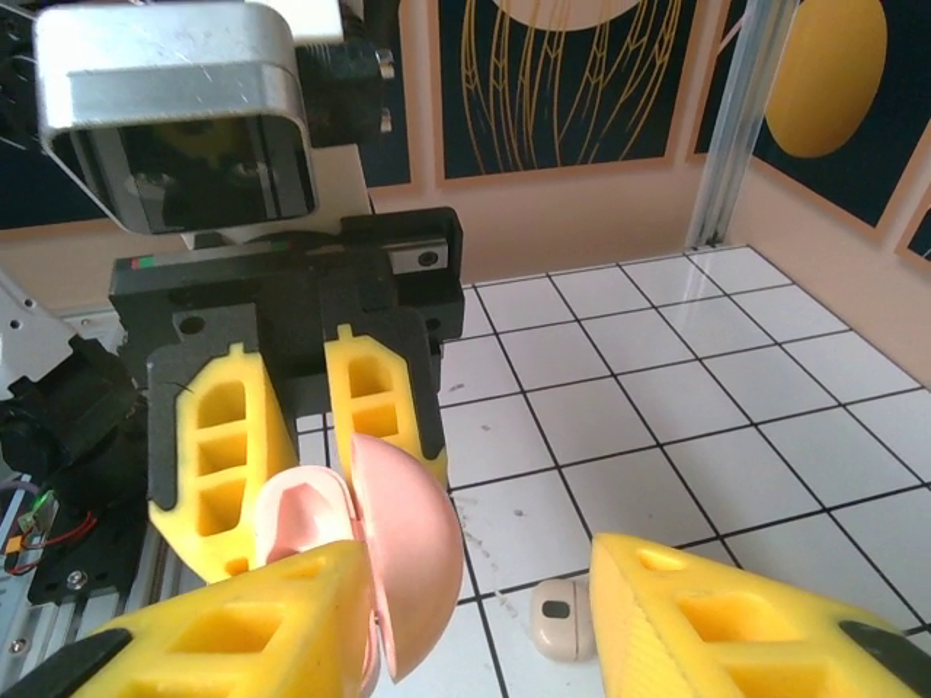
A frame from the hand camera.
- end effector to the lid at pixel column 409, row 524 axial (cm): 1.1
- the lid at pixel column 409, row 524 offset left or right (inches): left by 0.5
